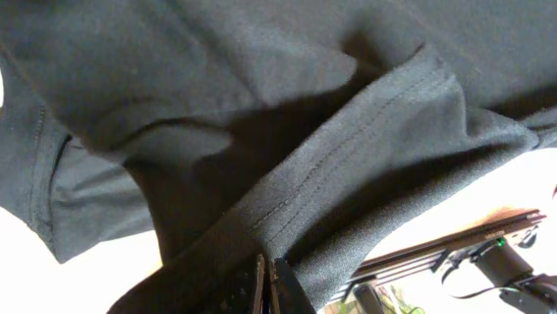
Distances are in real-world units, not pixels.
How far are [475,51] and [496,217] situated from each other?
39.3 cm

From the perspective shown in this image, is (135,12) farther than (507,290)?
No

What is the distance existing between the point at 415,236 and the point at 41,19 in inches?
19.15

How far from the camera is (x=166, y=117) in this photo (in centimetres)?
18.6

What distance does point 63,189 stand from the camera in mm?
199

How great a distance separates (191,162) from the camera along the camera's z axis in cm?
19.1

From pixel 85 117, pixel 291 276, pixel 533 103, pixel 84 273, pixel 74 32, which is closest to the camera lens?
pixel 291 276

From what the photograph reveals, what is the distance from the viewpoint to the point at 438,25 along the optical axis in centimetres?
24.0

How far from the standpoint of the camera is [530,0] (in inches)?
10.25

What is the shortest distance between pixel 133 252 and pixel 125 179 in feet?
0.307

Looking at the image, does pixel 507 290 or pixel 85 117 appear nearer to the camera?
pixel 85 117

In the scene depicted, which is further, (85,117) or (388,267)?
(388,267)

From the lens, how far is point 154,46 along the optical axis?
0.169m

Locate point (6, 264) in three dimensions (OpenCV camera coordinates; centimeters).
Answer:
(-20.5, 8.0, 23.0)

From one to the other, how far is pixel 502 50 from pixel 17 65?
347 millimetres

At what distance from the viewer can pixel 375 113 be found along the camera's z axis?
21.8 cm

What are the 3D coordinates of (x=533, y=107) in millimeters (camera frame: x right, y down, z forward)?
(247, -48, 314)

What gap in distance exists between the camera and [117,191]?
0.215 m

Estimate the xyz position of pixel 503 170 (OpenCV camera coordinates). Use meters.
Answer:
(0.302, 0.018, 0.436)

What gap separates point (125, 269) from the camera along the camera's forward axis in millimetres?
283

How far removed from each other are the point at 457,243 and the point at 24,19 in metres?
0.582

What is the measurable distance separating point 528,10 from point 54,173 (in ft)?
1.222

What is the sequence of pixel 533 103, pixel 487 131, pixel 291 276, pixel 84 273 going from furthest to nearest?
pixel 533 103
pixel 487 131
pixel 84 273
pixel 291 276
